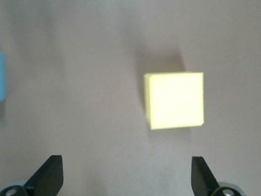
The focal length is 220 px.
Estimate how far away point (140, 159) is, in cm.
31.6
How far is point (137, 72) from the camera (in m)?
0.305
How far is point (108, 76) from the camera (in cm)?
30.2
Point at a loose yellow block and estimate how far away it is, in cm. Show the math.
Position in the image: (176, 101)
Endpoints: (173, 72), (175, 127)
Apparent span = √((175 - 173)² + (127 - 72)²) = 55 px
True span ≈ 6.3 cm
Depth = focal length · true span / apparent span = 220 · 6.3 / 55 = 25.2 cm
